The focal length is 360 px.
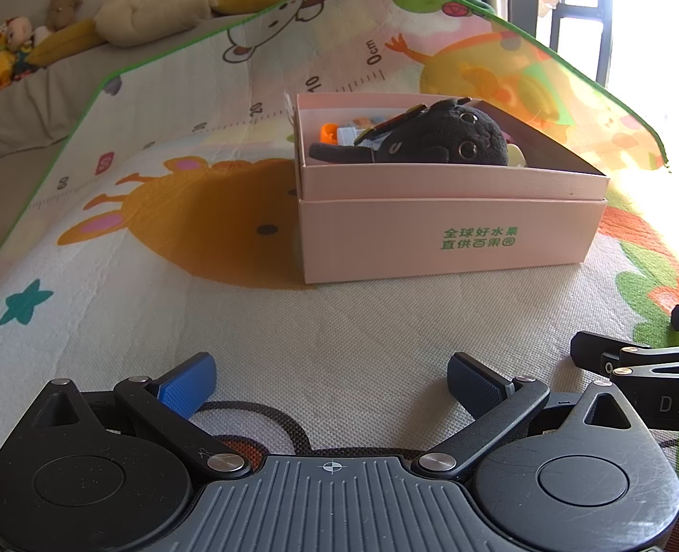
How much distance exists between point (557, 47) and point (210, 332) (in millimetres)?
3487

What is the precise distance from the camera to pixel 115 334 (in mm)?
164

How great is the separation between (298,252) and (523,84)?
0.41 m

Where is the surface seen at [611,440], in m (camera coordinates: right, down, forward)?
(0.059, 0.036, 0.055)

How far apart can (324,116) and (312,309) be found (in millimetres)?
210

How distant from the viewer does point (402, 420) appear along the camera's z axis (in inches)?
5.43

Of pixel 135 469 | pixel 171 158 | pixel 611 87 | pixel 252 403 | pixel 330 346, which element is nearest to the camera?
pixel 135 469

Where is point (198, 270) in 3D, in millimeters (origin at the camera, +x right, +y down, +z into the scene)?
(-87, -3, 211)

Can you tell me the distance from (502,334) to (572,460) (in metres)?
0.12

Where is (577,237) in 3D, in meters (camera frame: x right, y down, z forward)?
(0.159, -0.025, 0.201)

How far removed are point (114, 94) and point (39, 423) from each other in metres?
0.77

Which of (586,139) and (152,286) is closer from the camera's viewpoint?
(152,286)

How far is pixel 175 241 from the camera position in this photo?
0.23 metres

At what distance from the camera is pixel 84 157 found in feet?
1.79

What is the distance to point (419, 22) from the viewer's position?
42.8 centimetres

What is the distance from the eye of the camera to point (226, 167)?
337 millimetres

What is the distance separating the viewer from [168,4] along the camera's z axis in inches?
28.05

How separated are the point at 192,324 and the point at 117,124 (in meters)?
0.62

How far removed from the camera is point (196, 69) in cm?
56.7

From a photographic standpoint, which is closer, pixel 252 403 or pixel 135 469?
pixel 135 469

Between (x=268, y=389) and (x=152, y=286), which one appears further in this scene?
(x=152, y=286)

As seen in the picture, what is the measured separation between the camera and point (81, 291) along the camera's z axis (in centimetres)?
18.4

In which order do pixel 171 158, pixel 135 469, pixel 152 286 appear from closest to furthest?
1. pixel 135 469
2. pixel 152 286
3. pixel 171 158
